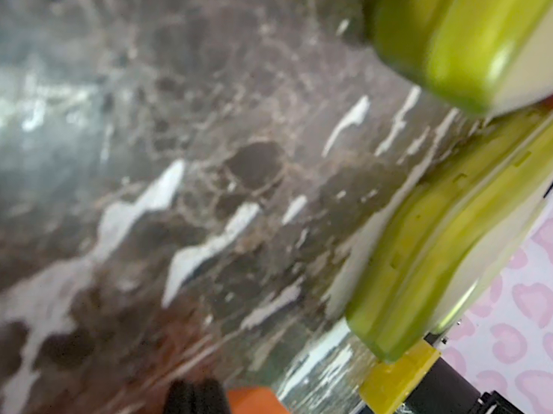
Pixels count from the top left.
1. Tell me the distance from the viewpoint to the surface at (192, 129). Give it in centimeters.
6 cm
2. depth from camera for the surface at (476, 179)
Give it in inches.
6 in
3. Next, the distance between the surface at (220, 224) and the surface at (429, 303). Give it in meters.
0.10 m
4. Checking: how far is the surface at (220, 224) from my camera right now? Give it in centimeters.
8 cm
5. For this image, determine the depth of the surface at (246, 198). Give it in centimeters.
8 cm
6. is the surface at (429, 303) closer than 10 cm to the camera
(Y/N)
N
